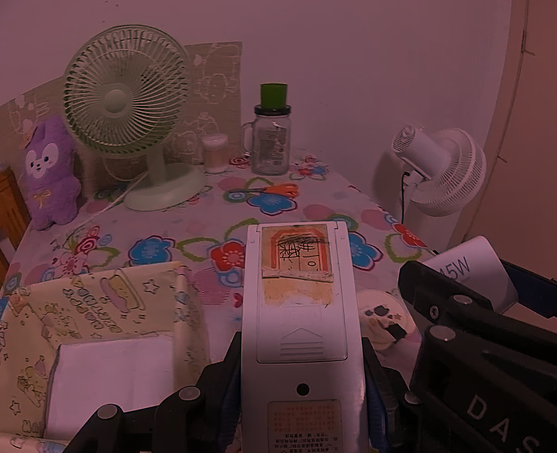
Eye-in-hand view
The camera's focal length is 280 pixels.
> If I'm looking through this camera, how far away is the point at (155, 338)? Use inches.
9.8 inches
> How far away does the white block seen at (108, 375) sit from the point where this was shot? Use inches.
8.3 inches
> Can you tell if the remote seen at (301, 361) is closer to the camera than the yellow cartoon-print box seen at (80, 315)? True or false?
true
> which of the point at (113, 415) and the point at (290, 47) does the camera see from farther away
the point at (290, 47)
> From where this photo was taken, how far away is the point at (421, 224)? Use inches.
46.1 inches
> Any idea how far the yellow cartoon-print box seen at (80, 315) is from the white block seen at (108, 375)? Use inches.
2.5 inches
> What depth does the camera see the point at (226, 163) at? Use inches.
23.8 inches
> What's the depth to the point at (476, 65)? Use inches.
29.8 inches
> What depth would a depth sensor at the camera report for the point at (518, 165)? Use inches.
32.9 inches
